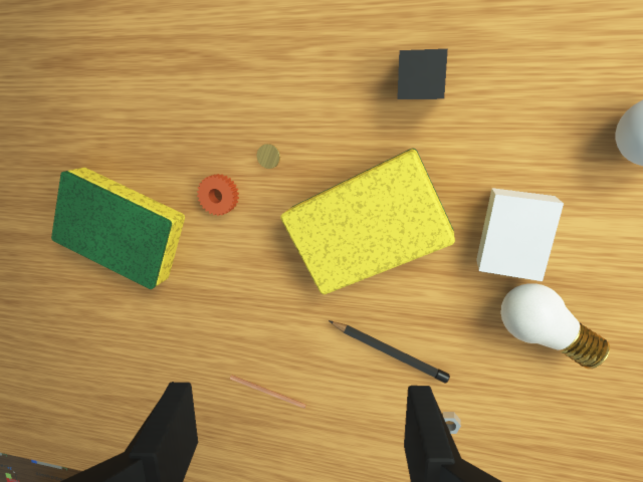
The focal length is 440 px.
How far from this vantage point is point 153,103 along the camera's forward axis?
1.207ft

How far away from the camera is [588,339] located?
31.1 centimetres

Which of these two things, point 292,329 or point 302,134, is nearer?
point 302,134

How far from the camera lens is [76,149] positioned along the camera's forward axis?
0.400m

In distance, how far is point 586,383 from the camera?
350mm

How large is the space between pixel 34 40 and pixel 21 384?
1.249 ft

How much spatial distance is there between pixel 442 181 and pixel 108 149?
289mm

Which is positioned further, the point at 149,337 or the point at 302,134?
the point at 149,337

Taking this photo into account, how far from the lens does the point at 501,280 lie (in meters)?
0.342

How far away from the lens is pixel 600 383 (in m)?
0.347

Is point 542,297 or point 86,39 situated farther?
point 86,39

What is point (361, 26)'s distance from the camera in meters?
0.311

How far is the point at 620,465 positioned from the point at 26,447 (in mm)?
645

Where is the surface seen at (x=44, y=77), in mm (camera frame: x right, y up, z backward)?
(-242, 142, -386)

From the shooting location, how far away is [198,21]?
33.8 centimetres

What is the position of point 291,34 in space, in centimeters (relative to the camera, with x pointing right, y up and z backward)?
(-2.2, 15.2, -32.4)

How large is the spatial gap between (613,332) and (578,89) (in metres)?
0.181
